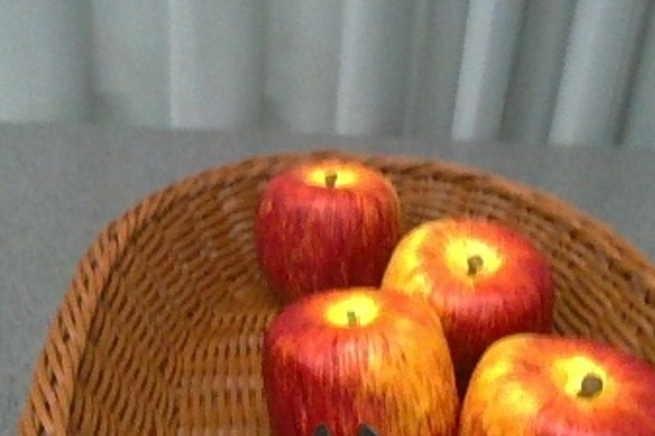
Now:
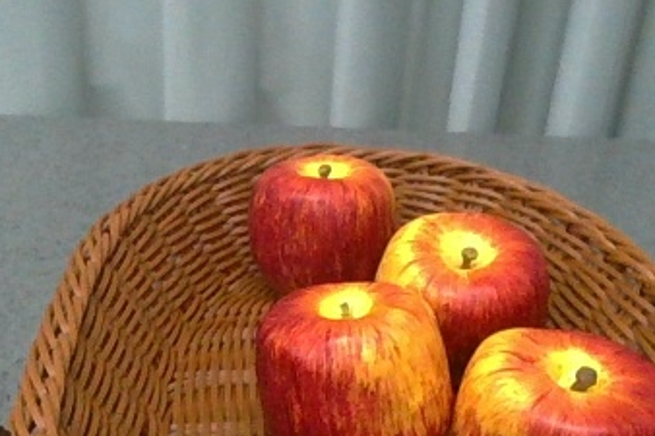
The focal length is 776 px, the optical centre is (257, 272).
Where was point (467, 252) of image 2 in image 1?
[473, 261]
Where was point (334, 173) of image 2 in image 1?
[340, 181]
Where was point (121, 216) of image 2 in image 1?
[128, 223]
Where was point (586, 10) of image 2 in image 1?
[590, 19]
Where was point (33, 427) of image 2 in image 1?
[43, 432]
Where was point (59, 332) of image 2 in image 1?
[67, 338]
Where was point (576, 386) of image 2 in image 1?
[582, 393]
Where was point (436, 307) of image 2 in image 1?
[442, 314]
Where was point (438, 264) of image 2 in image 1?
[444, 272]
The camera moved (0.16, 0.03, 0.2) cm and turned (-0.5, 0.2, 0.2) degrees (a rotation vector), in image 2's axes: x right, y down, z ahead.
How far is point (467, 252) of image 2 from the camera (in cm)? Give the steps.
In image 1: (473, 261)
Lens distortion: small
With the camera's turn undone = (473, 261) rotated by (0.5, -0.2, -0.2) degrees = (470, 253)
Shift in x = 470 - 467 = 3 px, too small to triangulate
Estimated depth: about 30.8 cm
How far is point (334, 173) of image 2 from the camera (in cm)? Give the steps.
In image 1: (340, 181)
Lens distortion: small
With the camera's turn undone = (340, 181) rotated by (0.5, -0.2, -0.2) degrees = (337, 174)
Shift in x = 337 - 334 = 3 px, too small to triangulate
Estimated depth: about 36.0 cm
